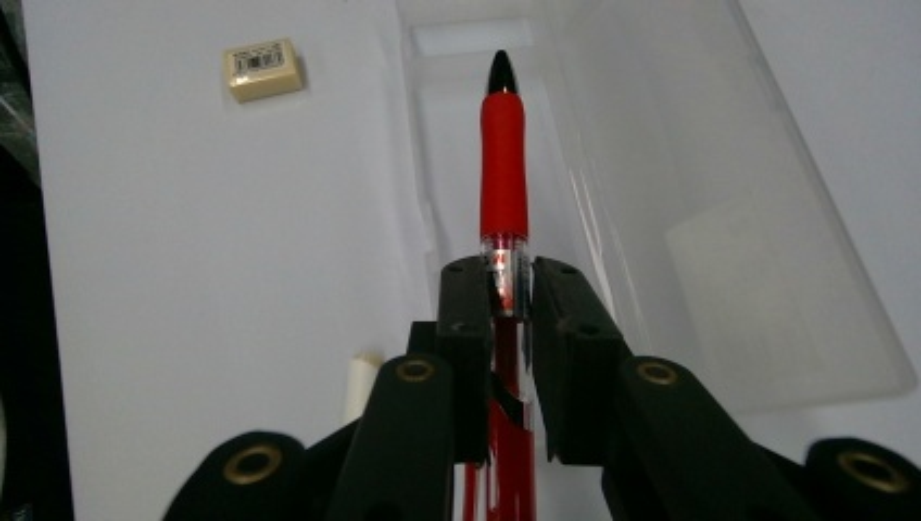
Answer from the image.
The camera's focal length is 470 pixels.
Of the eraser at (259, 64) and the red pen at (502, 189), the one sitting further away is the eraser.
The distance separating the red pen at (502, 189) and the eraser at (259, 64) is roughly 17.8 cm.
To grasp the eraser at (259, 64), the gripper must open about 3.2 cm.
